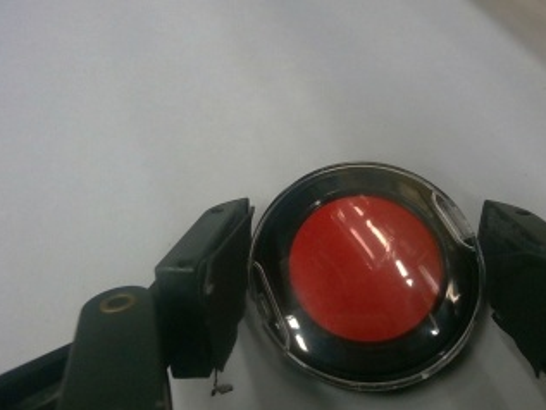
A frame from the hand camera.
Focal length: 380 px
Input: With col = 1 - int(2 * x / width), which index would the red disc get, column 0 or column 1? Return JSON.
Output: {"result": "column 0"}
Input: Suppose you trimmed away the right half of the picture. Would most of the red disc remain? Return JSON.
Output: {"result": "no"}
